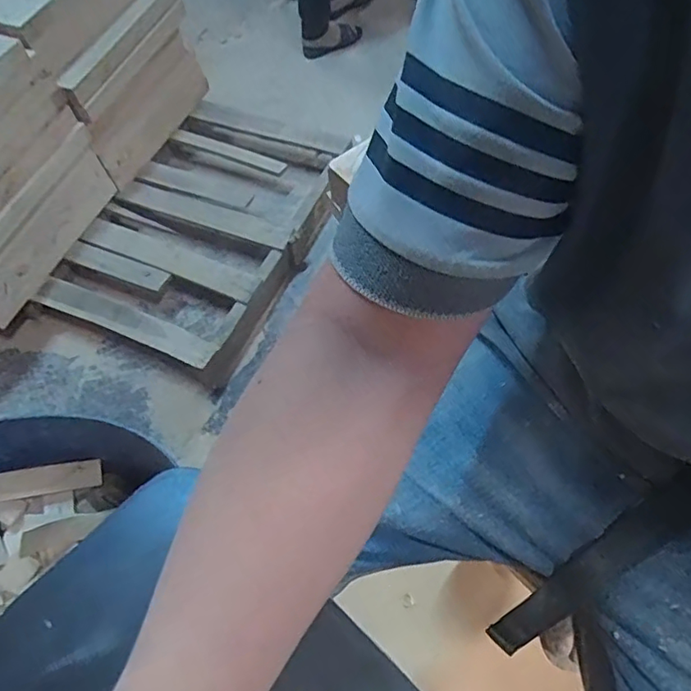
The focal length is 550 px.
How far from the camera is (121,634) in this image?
331 mm

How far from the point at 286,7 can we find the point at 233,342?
1.529 metres

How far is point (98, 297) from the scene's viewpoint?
1.421 m

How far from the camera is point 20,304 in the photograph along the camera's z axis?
1.386 metres

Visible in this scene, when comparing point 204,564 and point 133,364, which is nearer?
point 204,564

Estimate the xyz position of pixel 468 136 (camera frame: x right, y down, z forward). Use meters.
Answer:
(0.041, -0.070, 0.184)

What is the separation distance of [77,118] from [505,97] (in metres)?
1.452

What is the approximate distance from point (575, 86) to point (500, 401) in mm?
232

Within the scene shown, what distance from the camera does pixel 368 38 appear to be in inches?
84.39

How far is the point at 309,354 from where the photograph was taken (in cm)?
22.6

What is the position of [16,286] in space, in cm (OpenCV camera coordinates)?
(-80.2, -14.3, 134.6)

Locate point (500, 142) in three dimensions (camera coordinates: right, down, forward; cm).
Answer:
(5.1, -6.8, 18.3)

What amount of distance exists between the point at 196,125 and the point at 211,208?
0.355 metres

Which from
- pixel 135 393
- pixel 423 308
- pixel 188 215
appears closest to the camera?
pixel 423 308

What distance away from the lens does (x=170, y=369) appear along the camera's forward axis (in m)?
1.407

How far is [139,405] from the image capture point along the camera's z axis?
4.396 feet

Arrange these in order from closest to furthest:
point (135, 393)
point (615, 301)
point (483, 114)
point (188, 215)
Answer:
point (483, 114), point (615, 301), point (135, 393), point (188, 215)

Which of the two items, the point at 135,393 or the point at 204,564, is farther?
the point at 135,393

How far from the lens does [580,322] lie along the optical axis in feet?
0.896

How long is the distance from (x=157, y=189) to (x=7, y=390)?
26.15 inches

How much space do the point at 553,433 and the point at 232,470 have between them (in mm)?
219

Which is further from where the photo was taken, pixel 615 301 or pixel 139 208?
pixel 139 208

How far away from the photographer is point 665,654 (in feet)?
1.080
